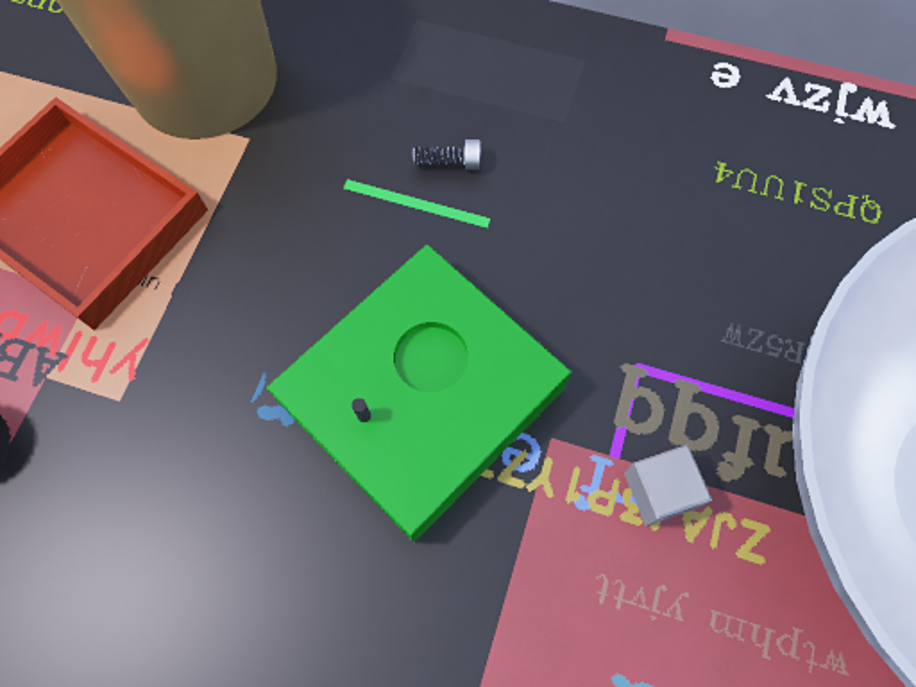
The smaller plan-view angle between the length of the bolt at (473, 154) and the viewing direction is 88 deg.
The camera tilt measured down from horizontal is 69 deg.
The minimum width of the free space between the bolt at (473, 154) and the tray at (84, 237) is 3.4 inches.
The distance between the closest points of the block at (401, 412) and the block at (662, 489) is 1.4 inches.
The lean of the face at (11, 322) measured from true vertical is 90 deg.
